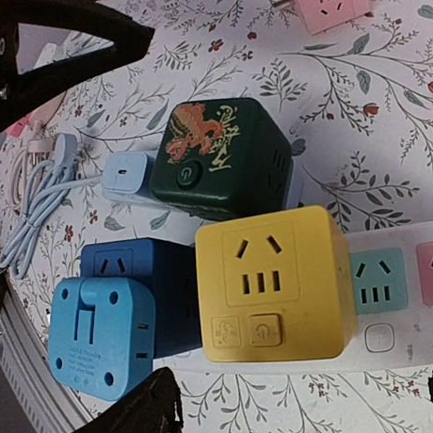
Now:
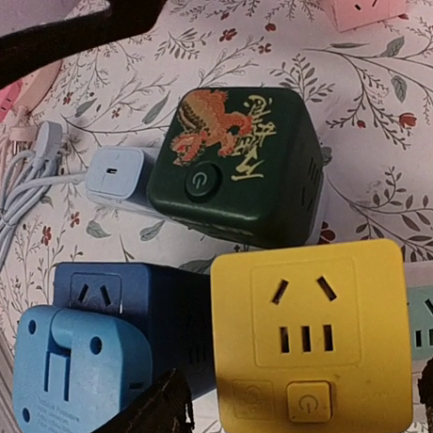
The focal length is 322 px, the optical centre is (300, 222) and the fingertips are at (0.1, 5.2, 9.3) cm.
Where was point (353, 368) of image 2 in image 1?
[295, 302]
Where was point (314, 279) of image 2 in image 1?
[265, 238]
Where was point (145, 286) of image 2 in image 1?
[150, 254]
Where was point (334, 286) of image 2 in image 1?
[279, 242]
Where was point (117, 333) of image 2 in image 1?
[129, 287]
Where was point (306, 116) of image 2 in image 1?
[267, 117]
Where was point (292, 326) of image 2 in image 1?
[251, 273]
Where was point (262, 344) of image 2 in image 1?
[230, 289]
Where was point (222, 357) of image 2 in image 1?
[204, 301]
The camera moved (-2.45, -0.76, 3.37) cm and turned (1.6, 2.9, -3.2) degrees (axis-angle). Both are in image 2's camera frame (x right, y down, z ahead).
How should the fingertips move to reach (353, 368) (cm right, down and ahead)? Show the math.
Same point in image 1: (295, 302)
Lens distortion: large, but it mostly cancels out here
With the camera's turn undone = (295, 302) rotated by (-1.6, -2.9, 3.2) degrees = (274, 311)
Disparity in x = 274 − 353 = -79 px
Pixels from centre = 274 − 300 = -26 px
Depth = (focal length × move right − pixels from centre × move ahead) / disparity = (322 × (-2.45) − (-26) × 3.37) / (-79) = (-788.9 − (-87.62)) / (-79) = -701.28 / (-79) = 8.9 cm
Right of the camera ≈ 1.6 cm
Down from the camera ≈ 4.3 cm
From the fingertips = (right, down, depth) − fingertips = (1.6, 4.3, 8.9) − (0.1, 5.2, 9.3) = (1.5, -0.9, -0.4) cm
Would the fingertips close on that exact spot? yes
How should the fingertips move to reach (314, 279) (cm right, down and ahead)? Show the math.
Same point in image 1: (265, 238)
Lens distortion: small
With the camera's turn undone = (265, 238) rotated by (-1.6, -2.9, 3.2) degrees = (247, 245)
Disparity in x = 247 − 314 = -67 px
Pixels from centre = 247 − 300 = -53 px
Depth = (focal length × move right − pixels from centre × move ahead) / disparity = (322 × (-2.45) − (-53) × 3.37) / (-67) = (-788.9 − (-178.61)) / (-67) = -610.29 / (-67) = 9.1 cm
Right of the camera = (x − centre x) × depth / focal length = (314 − 300) × 9.1 / 322 = 0.4 cm
Down from the camera = (y − centre y) × depth / focal length = (279 − 222) × 9.1 / 322 = 1.6 cm
From the fingertips = (right, down, depth) − fingertips = (0.4, 1.6, 9.1) − (0.1, 5.2, 9.3) = (0.3, -3.6, -0.2) cm
Would the fingertips close on that exact spot? no
